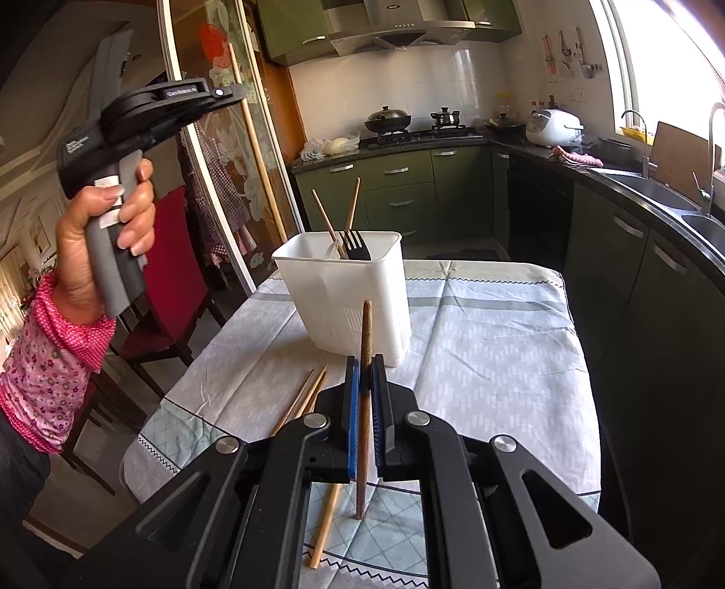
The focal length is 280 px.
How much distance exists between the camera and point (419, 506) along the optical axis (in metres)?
0.201

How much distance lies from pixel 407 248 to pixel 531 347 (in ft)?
5.518

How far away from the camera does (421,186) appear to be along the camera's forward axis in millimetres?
1648

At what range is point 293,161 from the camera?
66.88 inches

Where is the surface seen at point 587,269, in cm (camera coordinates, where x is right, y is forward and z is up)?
(81.9, 75.6, 10.6)

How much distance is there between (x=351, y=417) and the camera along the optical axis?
0.278 feet

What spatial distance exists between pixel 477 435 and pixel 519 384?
0.273 ft

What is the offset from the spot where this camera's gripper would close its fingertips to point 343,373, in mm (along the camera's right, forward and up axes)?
(-23, 225, -60)

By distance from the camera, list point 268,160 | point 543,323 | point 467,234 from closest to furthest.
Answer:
point 543,323 → point 268,160 → point 467,234

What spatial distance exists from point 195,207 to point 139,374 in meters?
0.924

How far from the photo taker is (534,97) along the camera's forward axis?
1262 millimetres

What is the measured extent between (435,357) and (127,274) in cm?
33.5

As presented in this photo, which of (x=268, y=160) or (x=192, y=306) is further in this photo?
(x=268, y=160)

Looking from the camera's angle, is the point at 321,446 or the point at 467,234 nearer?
the point at 321,446

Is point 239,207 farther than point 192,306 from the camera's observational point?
No

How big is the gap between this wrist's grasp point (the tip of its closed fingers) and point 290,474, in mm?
73

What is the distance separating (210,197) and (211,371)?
0.713 m

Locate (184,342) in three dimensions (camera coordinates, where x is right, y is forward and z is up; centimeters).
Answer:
(-80.3, 108.3, -19.9)

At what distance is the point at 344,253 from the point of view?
0.318 meters

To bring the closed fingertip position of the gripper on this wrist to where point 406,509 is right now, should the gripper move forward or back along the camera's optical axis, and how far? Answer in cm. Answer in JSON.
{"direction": "forward", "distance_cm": 7.2}

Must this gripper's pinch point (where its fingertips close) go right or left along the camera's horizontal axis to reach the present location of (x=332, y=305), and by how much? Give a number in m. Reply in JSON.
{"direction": "left", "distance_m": 0.032}

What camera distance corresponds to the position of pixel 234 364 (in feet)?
1.347

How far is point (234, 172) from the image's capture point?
1.033 metres

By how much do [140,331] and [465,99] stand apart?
2660 mm

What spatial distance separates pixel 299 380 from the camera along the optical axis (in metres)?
0.361

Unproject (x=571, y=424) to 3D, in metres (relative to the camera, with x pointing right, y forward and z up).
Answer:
(0.228, 0.214, -0.135)

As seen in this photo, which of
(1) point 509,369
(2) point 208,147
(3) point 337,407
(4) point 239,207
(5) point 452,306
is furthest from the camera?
(4) point 239,207
